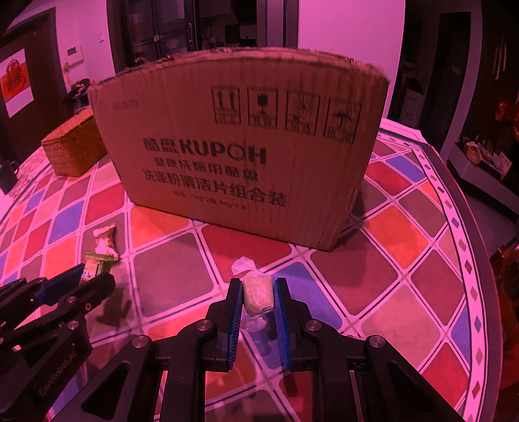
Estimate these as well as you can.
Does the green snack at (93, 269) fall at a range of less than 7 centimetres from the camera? No.
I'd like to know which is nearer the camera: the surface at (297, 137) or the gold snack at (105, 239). The surface at (297, 137).
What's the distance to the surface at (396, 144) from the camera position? 36.0 centimetres.
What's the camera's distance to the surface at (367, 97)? 8.4 centimetres.
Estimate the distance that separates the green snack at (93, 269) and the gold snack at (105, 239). 7.1 centimetres.
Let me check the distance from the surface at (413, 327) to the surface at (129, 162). 29.5 centimetres.
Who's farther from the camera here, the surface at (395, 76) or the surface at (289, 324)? The surface at (395, 76).
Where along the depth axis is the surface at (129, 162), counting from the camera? 17.2 centimetres.
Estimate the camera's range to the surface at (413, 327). 12.6 centimetres.
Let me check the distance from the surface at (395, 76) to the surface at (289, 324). 137.7 centimetres.
